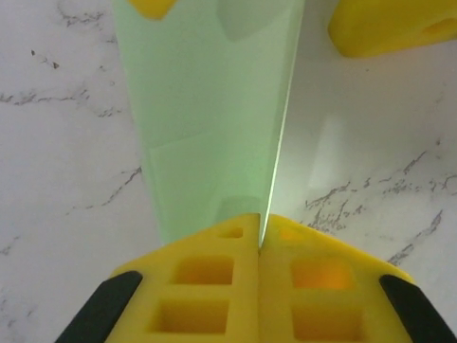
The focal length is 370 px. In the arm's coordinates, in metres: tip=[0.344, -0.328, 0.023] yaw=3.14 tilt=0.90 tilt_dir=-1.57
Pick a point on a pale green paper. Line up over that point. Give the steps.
Pale green paper: pixel (208, 69)
Spot straight below the gripper: (260, 238)
Offset right in the picture ≈ -0.017 m
Offset up in the picture ≈ 0.053 m
Picture right, in the arm's axes = (cos(yaw), sin(yaw)) = (cos(3.14), sin(3.14)) = (-1.000, 0.002)
Picture up, in the arm's axes = (-sin(yaw), cos(yaw)) = (-0.002, -1.000)
Move = offset right × picture right + offset up × picture up = -0.017 × (-1.000, 0.002) + 0.053 × (-0.002, -1.000) = (0.017, -0.053) m
Goal = tip + move = (0.344, -0.328) + (0.017, -0.053) = (0.361, -0.381) m
Distance to move = √(0.017² + (-0.053)²) = 0.056 m
Lined up before moving (within 0.02 m)? 0.056 ≥ 0.02, so no
